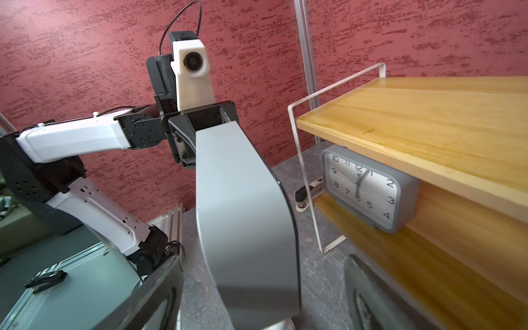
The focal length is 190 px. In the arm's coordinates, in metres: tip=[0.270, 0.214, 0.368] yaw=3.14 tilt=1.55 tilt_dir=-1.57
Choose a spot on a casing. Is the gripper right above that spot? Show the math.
Casing: pixel (245, 214)
Going straight down, the gripper lands at: (262, 267)
Error right in the picture ≈ 0.002 m
Error up in the picture ≈ 0.001 m
Picture right, in the arm's axes = (cos(yaw), sin(yaw)) = (cos(3.14), sin(3.14)) = (-1.000, 0.002)
Picture up, in the arm's axes = (-sin(yaw), cos(yaw)) = (-0.002, -1.000)
Move = error right × picture right + error up × picture up = 0.002 × (-1.000, 0.002) + 0.001 × (-0.002, -1.000) = (-0.002, -0.001) m
Goal = tip + move = (0.270, 0.214) + (-0.002, -0.001) = (0.268, 0.213) m
Length of the move = √((-0.002)² + (-0.001)²) = 0.002 m
Lined up (within 0.02 m)? 0.002 < 0.02, so yes
